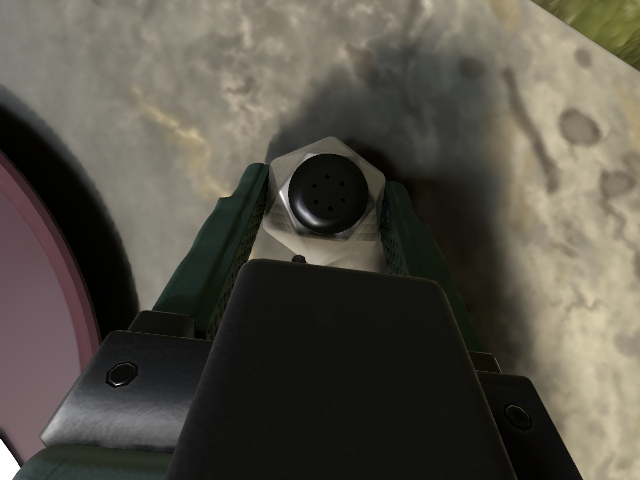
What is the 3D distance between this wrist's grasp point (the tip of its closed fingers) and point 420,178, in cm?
5.8

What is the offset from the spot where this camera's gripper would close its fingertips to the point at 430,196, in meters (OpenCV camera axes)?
(0.058, 0.001, 0.021)

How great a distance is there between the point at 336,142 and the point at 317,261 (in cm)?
5.3

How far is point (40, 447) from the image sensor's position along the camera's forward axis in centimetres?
17.4

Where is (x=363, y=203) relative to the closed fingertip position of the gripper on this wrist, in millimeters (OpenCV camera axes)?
(14, 12, -37)

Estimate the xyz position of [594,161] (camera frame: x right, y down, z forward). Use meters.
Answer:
(0.155, -0.044, 0.192)

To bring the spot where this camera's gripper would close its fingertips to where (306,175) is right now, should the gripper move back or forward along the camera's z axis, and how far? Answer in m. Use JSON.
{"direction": "back", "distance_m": 0.039}

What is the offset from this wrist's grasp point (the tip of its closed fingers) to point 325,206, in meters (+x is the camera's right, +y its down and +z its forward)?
(-0.001, 0.013, -0.039)

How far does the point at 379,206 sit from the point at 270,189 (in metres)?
0.048

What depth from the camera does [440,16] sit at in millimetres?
189

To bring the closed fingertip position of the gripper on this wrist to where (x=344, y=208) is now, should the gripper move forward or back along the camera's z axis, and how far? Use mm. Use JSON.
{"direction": "back", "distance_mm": 38}

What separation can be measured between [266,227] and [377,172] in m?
0.055

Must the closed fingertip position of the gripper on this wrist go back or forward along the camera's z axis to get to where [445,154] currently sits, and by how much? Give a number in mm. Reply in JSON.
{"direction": "forward", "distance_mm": 22}

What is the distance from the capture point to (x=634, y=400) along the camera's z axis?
0.631 ft

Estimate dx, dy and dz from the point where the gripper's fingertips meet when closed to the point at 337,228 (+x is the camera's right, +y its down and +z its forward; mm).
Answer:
(4, 21, -38)

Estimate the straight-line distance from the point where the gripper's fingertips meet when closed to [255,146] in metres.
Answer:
0.048

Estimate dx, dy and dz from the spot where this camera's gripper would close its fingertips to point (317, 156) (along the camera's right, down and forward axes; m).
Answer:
(-0.004, -0.006, -0.037)

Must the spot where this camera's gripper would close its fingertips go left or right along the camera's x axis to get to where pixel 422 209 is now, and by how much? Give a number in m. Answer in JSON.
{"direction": "right", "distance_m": 0.054}

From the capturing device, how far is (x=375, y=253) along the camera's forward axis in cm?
18.6

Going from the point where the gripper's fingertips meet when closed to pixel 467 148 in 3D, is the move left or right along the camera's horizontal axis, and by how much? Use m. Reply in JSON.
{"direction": "right", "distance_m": 0.079}
